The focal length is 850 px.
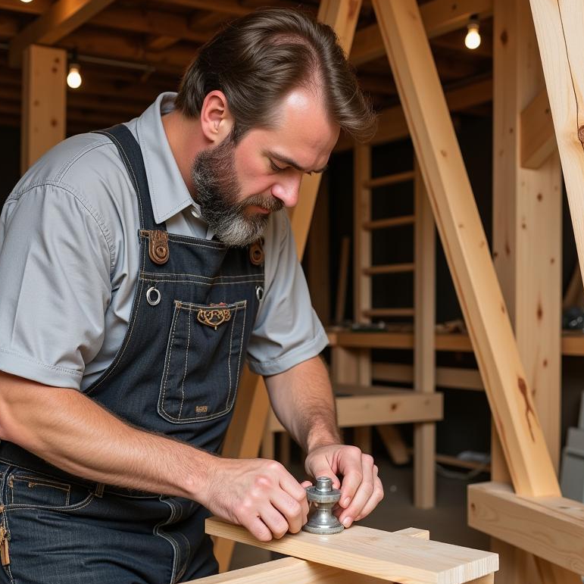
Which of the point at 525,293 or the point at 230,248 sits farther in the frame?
the point at 525,293

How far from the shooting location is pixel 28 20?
492 centimetres

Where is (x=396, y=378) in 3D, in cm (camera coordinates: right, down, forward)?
(73, 60, 589)

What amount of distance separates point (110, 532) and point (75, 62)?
3.74 metres

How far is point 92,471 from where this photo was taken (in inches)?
57.9

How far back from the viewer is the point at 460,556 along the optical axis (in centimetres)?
124

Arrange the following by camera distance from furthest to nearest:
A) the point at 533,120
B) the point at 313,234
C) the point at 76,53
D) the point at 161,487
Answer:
the point at 313,234 > the point at 76,53 > the point at 533,120 > the point at 161,487

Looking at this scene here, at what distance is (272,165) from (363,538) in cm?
73

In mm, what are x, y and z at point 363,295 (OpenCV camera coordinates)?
(518, 23, 6106)

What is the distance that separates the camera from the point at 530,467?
263 centimetres

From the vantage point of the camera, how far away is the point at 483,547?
4.19 m

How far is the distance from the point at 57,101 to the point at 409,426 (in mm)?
4129

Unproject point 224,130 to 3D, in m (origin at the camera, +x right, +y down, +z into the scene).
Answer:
(-0.13, -0.32, 1.69)

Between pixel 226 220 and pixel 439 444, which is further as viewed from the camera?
pixel 439 444

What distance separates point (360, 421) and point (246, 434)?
6.56ft

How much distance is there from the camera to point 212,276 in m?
1.74

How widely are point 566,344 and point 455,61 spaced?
2583mm

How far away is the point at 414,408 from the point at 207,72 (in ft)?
11.9

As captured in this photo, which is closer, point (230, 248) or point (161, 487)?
point (161, 487)

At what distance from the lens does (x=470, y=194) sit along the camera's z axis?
110 inches

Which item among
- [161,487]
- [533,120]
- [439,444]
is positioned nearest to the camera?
[161,487]

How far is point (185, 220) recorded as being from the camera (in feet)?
5.63

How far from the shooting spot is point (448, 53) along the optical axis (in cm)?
539
